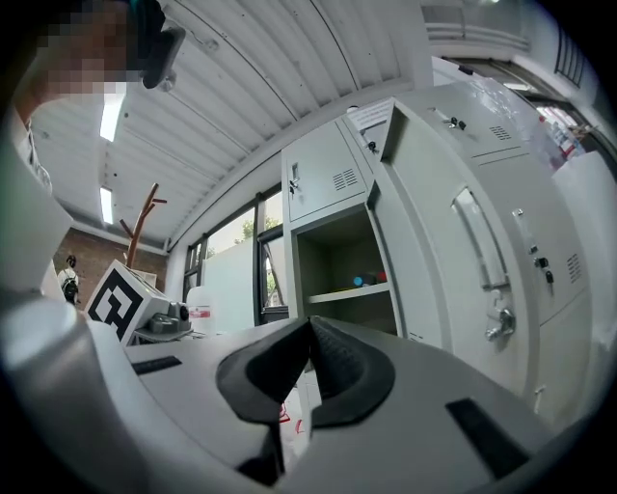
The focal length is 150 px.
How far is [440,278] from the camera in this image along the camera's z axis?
146 millimetres

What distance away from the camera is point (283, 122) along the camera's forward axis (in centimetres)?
130.3

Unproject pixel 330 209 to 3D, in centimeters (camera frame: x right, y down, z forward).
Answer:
(5.7, -10.2, 40.9)

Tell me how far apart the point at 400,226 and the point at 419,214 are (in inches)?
1.97

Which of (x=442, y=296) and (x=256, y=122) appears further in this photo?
(x=256, y=122)

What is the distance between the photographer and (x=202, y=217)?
7.150 feet

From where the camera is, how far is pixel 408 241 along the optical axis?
207 millimetres

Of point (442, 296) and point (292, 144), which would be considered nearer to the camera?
point (442, 296)

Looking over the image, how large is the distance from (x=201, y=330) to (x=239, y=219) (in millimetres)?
1642

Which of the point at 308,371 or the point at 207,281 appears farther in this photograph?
the point at 207,281

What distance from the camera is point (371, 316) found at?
615 mm

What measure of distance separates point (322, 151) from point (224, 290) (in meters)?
2.082

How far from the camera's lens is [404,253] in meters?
0.230

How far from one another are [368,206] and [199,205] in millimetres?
2768

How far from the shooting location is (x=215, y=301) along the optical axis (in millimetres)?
1117

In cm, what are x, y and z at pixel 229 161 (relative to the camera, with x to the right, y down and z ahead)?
(-106.0, -110.4, 162.4)

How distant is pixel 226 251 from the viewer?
203.9cm
